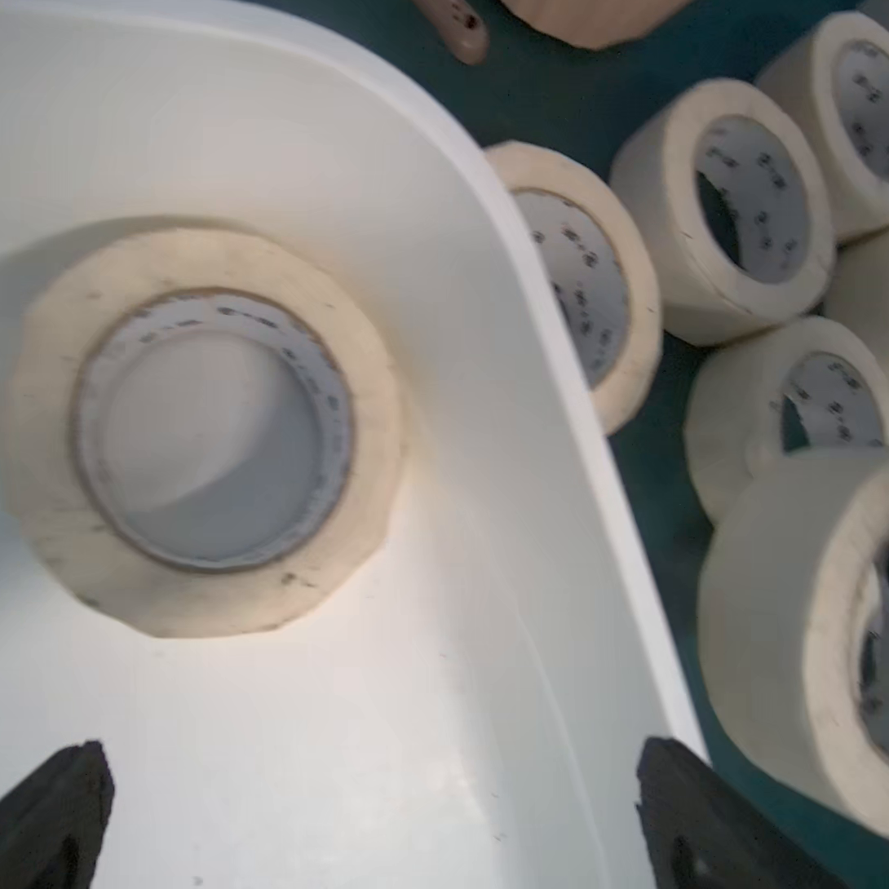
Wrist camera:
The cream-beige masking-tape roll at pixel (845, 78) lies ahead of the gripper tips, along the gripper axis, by 29.9 cm.
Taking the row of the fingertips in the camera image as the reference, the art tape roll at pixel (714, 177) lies above it.
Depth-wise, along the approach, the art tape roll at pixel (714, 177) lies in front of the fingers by 25.7 cm.
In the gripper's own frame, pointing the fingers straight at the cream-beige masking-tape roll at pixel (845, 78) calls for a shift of 26.7 cm right and 11.0 cm up.
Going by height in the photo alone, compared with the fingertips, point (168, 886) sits lower.
